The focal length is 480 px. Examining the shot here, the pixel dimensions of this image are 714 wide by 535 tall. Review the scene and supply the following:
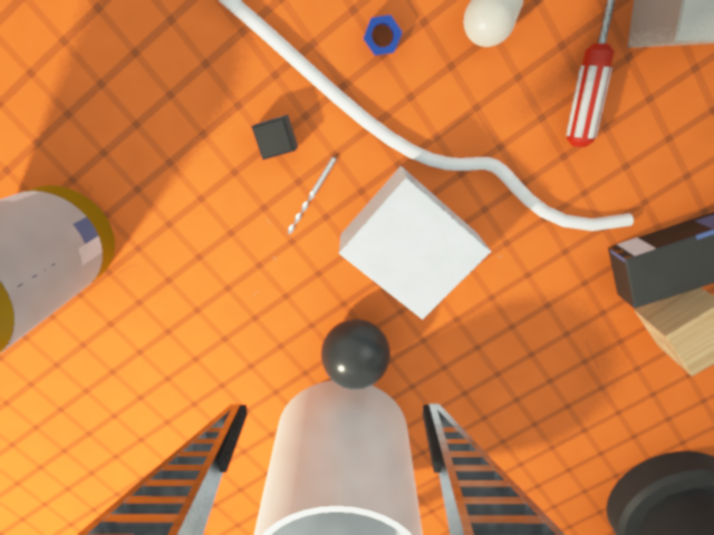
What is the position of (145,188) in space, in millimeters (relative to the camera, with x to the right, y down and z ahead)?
(-114, -43, 262)

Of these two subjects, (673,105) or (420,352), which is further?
(420,352)

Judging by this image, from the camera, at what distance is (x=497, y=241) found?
0.896 feet

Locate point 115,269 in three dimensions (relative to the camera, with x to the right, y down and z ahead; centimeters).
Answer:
(-13.9, 0.1, 27.9)

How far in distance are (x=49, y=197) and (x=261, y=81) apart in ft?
0.398

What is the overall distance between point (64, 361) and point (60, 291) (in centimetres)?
10.1

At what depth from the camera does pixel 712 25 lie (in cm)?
19.8

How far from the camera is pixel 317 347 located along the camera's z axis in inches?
11.74

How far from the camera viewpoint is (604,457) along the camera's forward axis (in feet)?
1.084

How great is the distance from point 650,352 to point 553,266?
0.294 ft

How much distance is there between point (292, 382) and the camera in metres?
0.308

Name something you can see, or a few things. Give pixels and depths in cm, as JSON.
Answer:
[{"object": "nut", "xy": [394, 29], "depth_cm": 22.6}, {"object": "mug", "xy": [340, 467], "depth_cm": 23.8}, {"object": "block", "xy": [412, 244], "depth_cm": 24.0}, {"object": "cube", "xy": [275, 137], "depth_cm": 23.5}, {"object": "ball", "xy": [355, 353], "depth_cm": 25.7}, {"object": "bulb", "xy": [491, 20], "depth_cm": 21.2}]

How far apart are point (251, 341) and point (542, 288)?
0.582 feet

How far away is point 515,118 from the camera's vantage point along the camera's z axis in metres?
0.249

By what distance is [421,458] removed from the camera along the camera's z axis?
33.0cm

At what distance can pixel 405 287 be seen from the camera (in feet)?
0.814

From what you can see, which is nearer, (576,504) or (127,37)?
(127,37)

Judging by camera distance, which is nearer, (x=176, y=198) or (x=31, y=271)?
(x=31, y=271)
